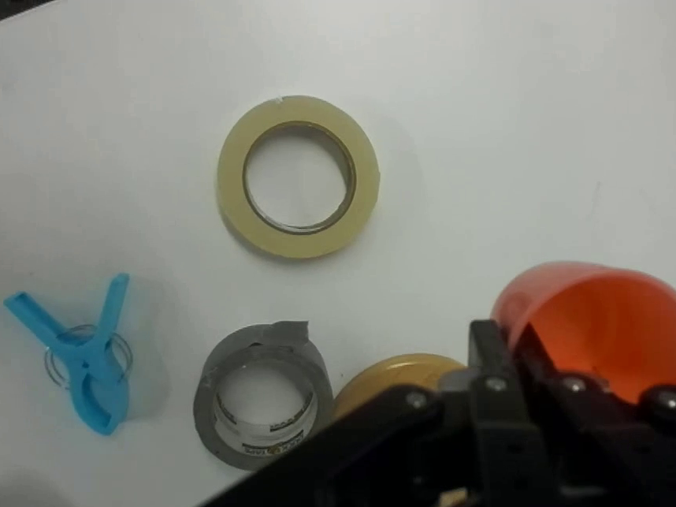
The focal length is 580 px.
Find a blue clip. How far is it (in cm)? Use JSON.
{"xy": [100, 389], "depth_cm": 43.9}
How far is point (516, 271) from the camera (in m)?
0.501
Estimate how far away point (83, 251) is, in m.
0.424
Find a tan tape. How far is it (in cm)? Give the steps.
Position in the image: (313, 241)
Endpoints: (289, 257), (307, 96)
Size in the image = √((307 - 289)² + (257 - 96)²) = 162 px
True size ≈ 11.7 cm
Distance from the camera = focal length × true size / size in the image = 580 × 11.7 / 162 = 41.9 cm
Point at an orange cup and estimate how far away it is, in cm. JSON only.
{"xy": [614, 324], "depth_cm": 18.7}
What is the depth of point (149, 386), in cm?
45.9
